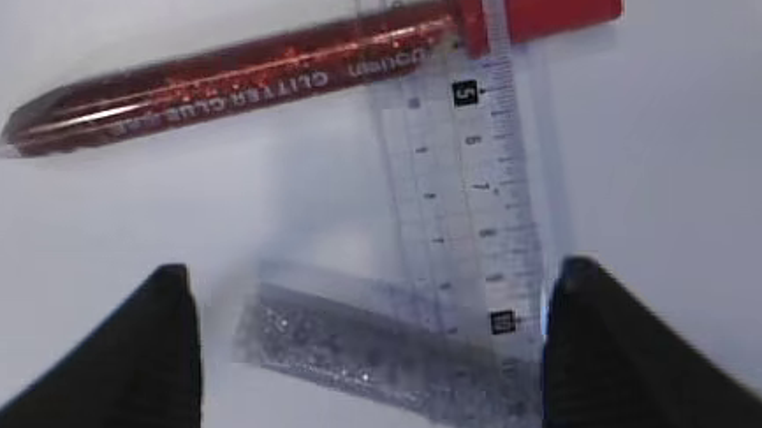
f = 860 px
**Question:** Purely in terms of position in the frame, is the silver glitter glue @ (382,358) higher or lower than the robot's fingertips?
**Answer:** Lower.

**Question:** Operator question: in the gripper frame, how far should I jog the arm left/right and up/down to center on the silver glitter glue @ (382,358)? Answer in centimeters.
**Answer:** 0.4 centimeters to the right and 5.8 centimeters down.

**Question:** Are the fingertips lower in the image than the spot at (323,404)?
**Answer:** No.

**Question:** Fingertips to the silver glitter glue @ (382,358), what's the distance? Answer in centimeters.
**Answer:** 7.7 centimeters.

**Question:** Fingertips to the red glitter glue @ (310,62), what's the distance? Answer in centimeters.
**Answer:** 6.8 centimeters.

